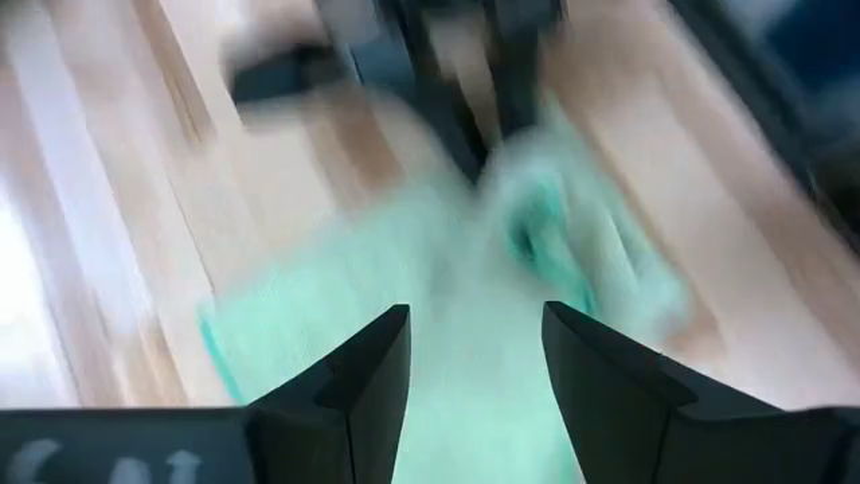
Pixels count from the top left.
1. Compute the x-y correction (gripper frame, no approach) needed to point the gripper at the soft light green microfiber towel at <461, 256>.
right: 3 millimetres and down: 21 millimetres
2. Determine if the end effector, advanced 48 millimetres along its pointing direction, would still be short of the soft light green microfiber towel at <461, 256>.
yes
